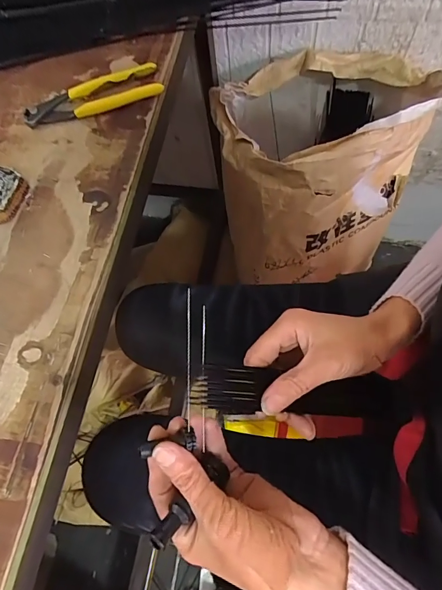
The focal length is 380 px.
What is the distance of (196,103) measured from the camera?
2.611ft

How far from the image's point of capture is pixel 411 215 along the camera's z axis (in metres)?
1.02

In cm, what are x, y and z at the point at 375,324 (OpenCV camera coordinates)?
(12.6, 2.4, 30.6)

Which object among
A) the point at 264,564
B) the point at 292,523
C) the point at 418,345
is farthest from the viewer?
the point at 418,345

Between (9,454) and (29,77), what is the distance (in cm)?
44.7

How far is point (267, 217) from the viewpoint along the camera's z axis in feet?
2.20

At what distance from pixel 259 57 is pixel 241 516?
2.385ft

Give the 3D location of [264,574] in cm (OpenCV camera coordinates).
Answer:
(2.5, 16.2, 21.8)

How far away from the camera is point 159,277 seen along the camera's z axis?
117.7 cm

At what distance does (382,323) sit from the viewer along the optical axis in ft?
1.00

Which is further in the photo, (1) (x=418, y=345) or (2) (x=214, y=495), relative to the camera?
(1) (x=418, y=345)

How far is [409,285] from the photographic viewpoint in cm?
33.1

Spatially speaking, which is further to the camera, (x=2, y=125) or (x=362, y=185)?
(x=362, y=185)

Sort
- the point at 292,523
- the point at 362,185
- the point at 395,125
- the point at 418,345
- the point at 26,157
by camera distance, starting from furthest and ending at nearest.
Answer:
the point at 362,185
the point at 395,125
the point at 26,157
the point at 418,345
the point at 292,523

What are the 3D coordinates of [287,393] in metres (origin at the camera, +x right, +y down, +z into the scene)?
(0.048, 0.072, 0.274)

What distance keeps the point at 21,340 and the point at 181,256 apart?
83.0 centimetres

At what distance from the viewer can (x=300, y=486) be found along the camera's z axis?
375mm

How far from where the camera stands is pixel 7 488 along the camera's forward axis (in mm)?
304

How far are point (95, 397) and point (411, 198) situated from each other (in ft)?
3.14

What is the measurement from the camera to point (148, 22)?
1.547 ft

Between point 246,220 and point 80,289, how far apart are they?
440 millimetres

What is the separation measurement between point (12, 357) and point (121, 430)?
743 mm

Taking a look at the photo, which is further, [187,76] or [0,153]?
[187,76]
